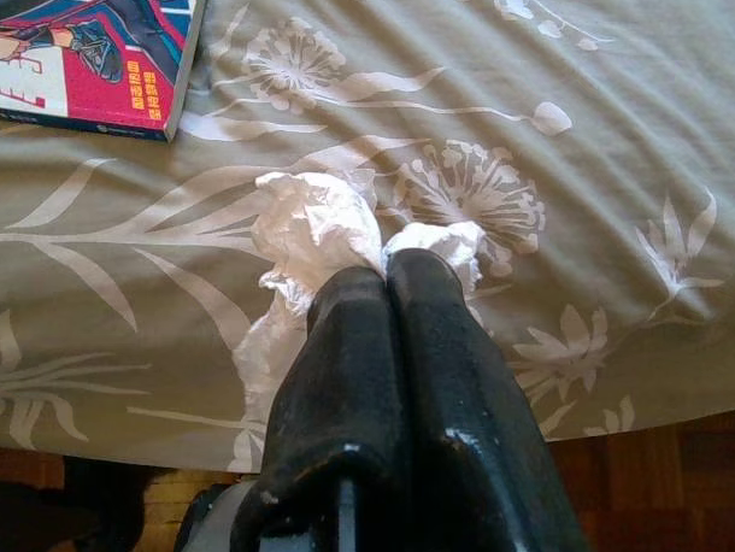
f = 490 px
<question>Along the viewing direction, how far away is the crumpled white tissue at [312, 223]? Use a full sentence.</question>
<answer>From the viewpoint of this photo, the crumpled white tissue at [312, 223] is 107 millimetres away.</answer>
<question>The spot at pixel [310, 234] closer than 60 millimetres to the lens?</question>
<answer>no</answer>
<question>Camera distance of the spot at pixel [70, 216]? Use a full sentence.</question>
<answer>The scene depth at the spot at pixel [70, 216] is 253 millimetres.</answer>
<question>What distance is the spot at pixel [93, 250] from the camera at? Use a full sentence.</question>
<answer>In this image, the depth of the spot at pixel [93, 250] is roughly 256 millimetres.</answer>
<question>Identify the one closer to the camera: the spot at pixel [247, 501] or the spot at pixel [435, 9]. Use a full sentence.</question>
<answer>The nearer to the camera, of the spot at pixel [247, 501] and the spot at pixel [435, 9], is the spot at pixel [247, 501].</answer>
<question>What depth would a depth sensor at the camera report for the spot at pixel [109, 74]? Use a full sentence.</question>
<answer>The spot at pixel [109, 74] appears at a camera distance of 247 millimetres.</answer>
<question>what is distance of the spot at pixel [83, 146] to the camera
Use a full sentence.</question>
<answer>The spot at pixel [83, 146] appears at a camera distance of 251 millimetres.</answer>
